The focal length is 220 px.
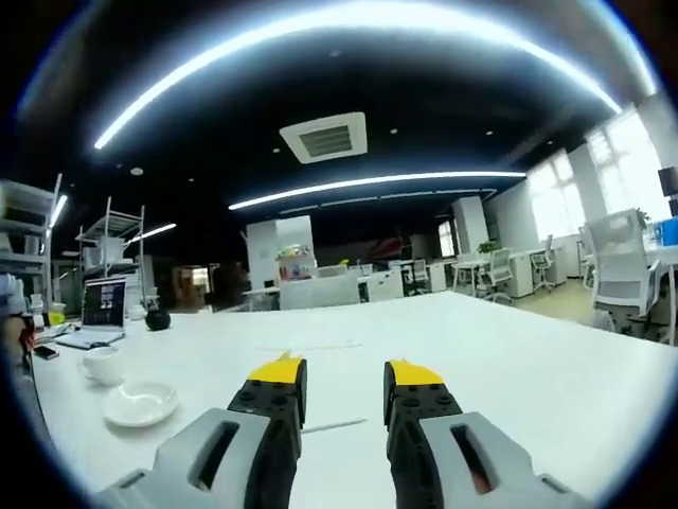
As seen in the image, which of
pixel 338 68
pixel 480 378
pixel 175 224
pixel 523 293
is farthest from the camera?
pixel 175 224

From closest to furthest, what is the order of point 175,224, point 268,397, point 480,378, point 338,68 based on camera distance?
point 268,397, point 480,378, point 338,68, point 175,224

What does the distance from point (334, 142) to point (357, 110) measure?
53.0 centimetres

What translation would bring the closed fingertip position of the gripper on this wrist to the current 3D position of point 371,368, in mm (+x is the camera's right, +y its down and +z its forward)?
(41, 153, 250)

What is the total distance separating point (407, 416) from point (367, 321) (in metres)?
0.701

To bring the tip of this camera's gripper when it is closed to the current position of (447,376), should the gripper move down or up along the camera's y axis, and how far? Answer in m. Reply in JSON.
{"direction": "down", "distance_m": 0.136}

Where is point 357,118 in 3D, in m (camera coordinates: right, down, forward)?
(0.150, -1.454, 2.019)

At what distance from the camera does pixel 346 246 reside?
509.5 cm

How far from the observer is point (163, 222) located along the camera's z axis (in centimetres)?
410.0

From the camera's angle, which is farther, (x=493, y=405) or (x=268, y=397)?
(x=493, y=405)

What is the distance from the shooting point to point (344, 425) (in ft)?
0.706

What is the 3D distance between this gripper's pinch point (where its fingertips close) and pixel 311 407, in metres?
0.214

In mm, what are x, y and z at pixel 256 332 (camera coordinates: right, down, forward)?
(-303, 265, 712)

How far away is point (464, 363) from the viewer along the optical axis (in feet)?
1.053

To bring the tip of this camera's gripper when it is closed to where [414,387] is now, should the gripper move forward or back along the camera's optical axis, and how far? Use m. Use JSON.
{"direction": "back", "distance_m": 0.052}

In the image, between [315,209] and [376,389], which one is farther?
[315,209]

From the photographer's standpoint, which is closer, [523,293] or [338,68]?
[338,68]

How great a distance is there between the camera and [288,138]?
2.241 meters

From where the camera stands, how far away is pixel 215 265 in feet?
16.453

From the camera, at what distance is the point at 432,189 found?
15.479ft

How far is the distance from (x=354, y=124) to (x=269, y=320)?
85.36 inches

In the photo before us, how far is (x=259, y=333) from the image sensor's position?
69.8cm

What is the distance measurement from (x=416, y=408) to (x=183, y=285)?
19.594 ft

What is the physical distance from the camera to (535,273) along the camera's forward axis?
2.952 m

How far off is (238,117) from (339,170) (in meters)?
1.928

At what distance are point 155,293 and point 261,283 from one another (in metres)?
2.944

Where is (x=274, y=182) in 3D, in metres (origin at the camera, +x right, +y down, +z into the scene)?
(-1.185, -1.283, 3.605)
